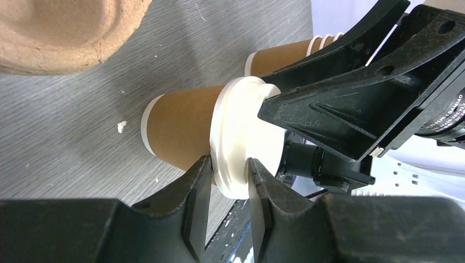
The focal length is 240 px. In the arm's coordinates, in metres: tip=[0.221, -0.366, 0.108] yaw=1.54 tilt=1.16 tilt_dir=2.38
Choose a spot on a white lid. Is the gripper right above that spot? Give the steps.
White lid: at (246, 138)
Spot straight below the gripper: (189, 155)
Error right in the image ≈ 0.006 m
Error up in the image ≈ 0.015 m
Image right, in the arm's axes = (cos(yaw), sin(yaw)) = (cos(1.54), sin(1.54)) = (0.031, 1.000)
Image up, in the arm's axes = (-sin(yaw), cos(yaw)) = (-1.000, 0.031)
Move = error right × image right + error up × image up = 0.006 × (0.031, 1.000) + 0.015 × (-1.000, 0.031) = (-0.015, 0.006) m
New position = tip + move = (0.221, -0.366) + (-0.015, 0.006) = (0.206, -0.360) m
Length of the move = √((-0.015)² + 0.006²) = 0.016 m
Lined up (within 0.02 m)? 0.016 < 0.02, so yes
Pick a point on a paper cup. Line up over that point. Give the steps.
Paper cup: at (270, 59)
Spot straight below the gripper: (189, 155)
Error right in the image ≈ 0.163 m
Error up in the image ≈ 0.092 m
Image right, in the arm's axes = (cos(yaw), sin(yaw)) = (cos(1.54), sin(1.54)) = (0.031, 1.000)
Image up, in the arm's axes = (-sin(yaw), cos(yaw)) = (-1.000, 0.031)
Move = error right × image right + error up × image up = 0.163 × (0.031, 1.000) + 0.092 × (-1.000, 0.031) = (-0.087, 0.166) m
New position = tip + move = (0.221, -0.366) + (-0.087, 0.166) = (0.134, -0.200) m
Length of the move = √((-0.087)² + 0.166²) = 0.187 m
Lined up already (within 0.02 m)? 0.187 ≥ 0.02, so no
